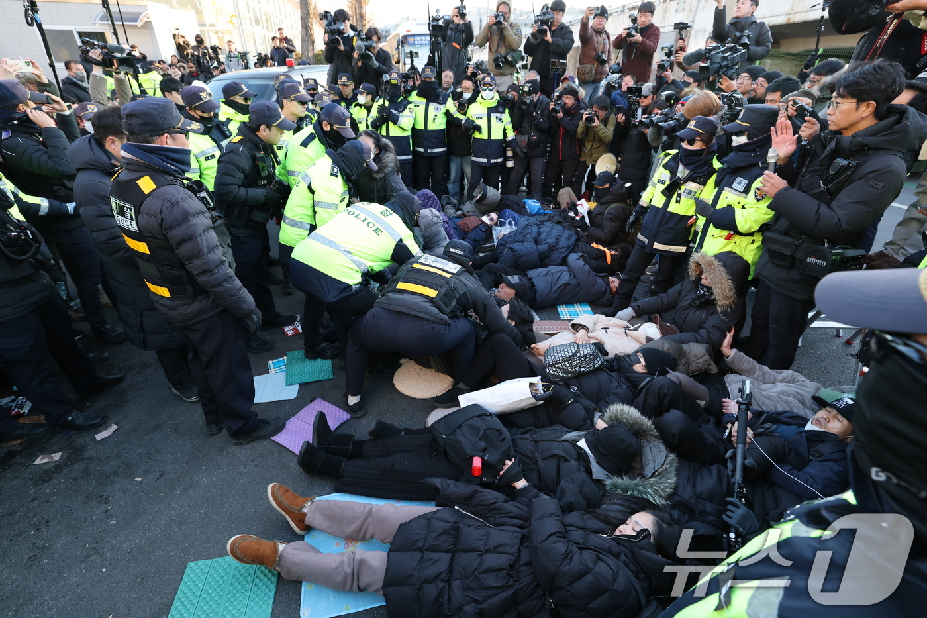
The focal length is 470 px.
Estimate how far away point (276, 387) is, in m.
3.492
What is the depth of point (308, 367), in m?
3.699
